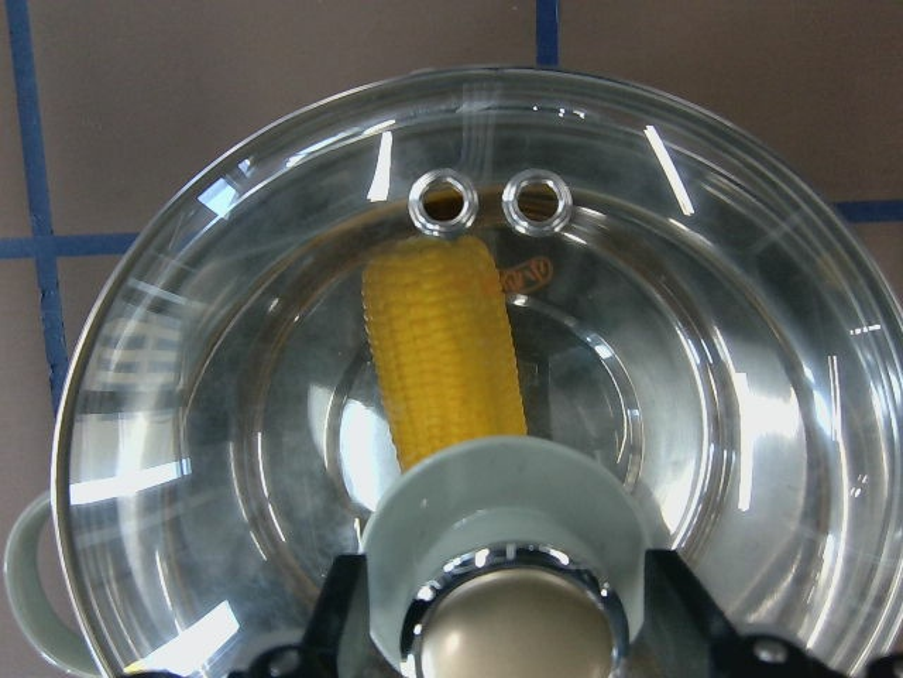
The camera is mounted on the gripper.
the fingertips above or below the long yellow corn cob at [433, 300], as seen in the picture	below
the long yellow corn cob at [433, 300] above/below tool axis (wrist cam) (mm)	up 66
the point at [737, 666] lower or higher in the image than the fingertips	lower
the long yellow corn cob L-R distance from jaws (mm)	left 19
